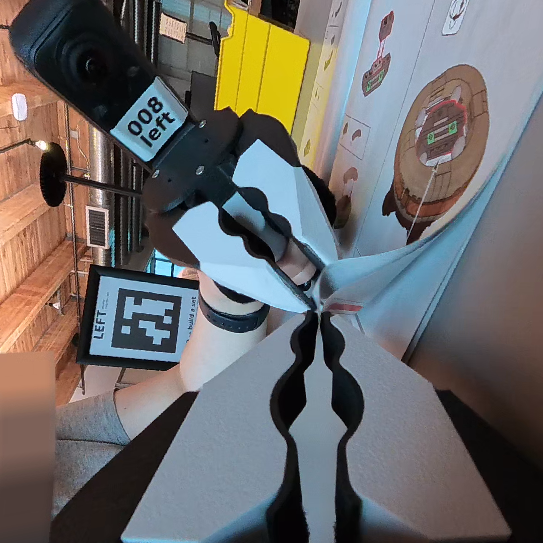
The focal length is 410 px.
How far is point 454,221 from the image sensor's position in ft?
0.42

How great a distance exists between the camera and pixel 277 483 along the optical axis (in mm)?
67

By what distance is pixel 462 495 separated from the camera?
0.199ft

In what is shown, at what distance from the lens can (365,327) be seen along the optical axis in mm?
183

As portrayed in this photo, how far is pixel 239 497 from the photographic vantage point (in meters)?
0.07

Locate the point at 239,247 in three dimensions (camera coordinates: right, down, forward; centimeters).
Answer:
(-1.2, -0.8, 18.8)

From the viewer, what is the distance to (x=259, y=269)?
0.17 m

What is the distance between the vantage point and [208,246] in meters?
0.20

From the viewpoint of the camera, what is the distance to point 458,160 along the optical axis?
5.32 inches

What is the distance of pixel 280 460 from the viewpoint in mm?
73
